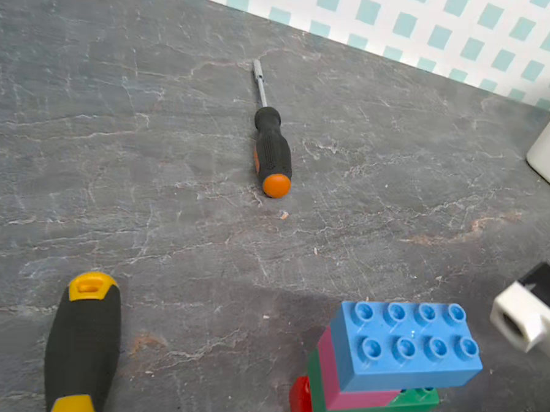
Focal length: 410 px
**Question:** The screwdriver at pixel [271, 149] and the top blue brick at pixel [402, 345]: distance (meters)? Reply in plain English.
**Answer:** Roughly 0.21 metres.

**Question:** The top blue brick — how long is it (meters)? Reply in plain English.
**Answer:** That's around 0.06 metres.

**Question:** Range to the screwdriver at pixel [271, 149] (meters)? Reply in plain English.
**Answer:** It's 0.34 metres away.

**Question:** How far away from the viewer does the top blue brick sit (meters)? Reply in plain English.
**Answer:** Roughly 0.18 metres.

